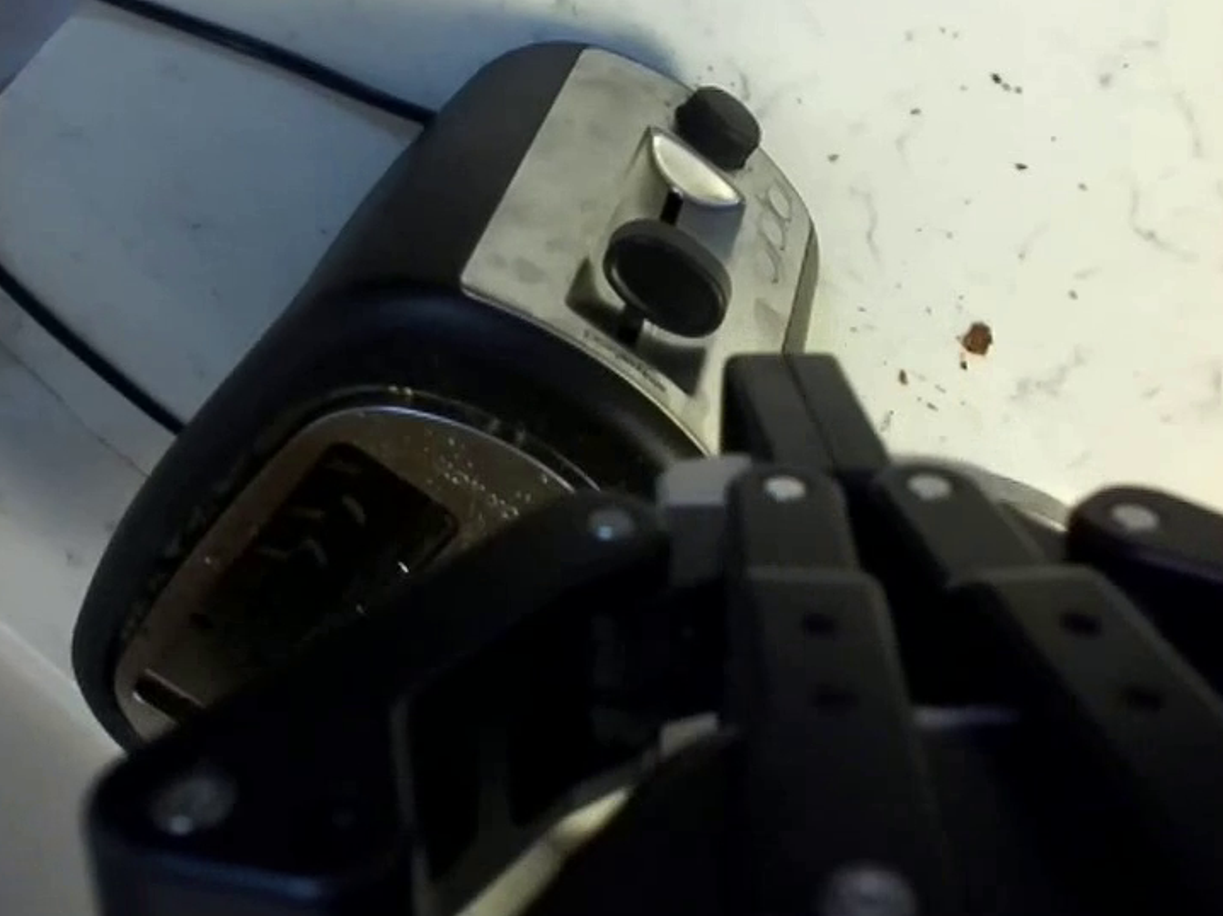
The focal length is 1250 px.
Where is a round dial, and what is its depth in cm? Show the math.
Location: (719, 128)
Opposite edges: (687, 98), (751, 154)
Apparent size = sqrt((751 - 687)^2 + (154 - 98)^2) = 85 px
Actual size: about 2.7 cm
Depth = focal length * actual size / apparent size = 1250 * 2.7 / 85 = 39.7 cm
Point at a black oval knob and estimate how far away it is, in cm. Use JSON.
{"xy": [668, 276], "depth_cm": 32.1}
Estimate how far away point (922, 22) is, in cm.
41.6
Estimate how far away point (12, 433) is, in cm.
56.9
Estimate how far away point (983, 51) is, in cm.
41.6
